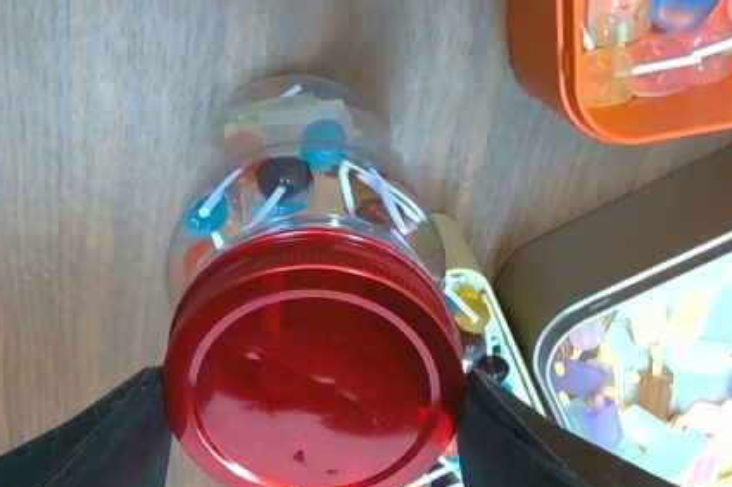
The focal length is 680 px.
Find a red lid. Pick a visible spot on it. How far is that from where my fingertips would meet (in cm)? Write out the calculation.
Where the fingertips would meet: at (314, 382), depth ≈ 14.9 cm
Red lid: at (316, 377), depth ≈ 13.6 cm
Forward = object depth - fingertip depth = 13.6 - 14.9 = -1.3 cm
Right of the fingertips ≈ 0.1 cm
Down from the fingertips ≈ -0.3 cm
Total distance = √(forward² + right² + down²) = √((-1.3)² + 0.1² + (-0.3)²) = 1.3 cm
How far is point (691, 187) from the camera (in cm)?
25.0
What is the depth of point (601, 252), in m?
0.246
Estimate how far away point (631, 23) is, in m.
0.229
